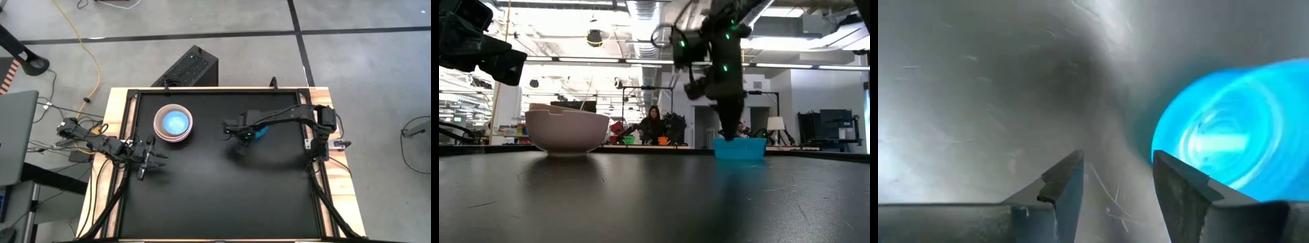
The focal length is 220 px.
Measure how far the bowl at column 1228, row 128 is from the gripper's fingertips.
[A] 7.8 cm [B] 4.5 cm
[A]
